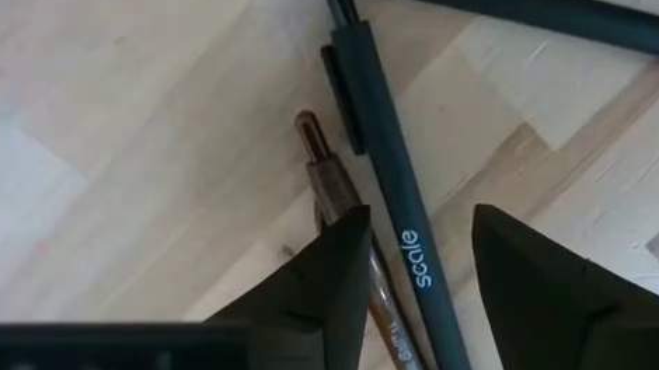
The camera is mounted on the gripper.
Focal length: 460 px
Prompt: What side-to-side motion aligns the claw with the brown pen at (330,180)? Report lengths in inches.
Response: Left: 1.0 inches.

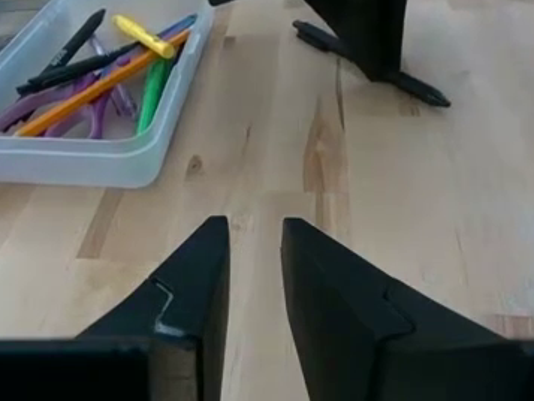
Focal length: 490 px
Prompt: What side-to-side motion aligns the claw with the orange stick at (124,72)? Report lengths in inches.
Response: Left: 2.6 inches.

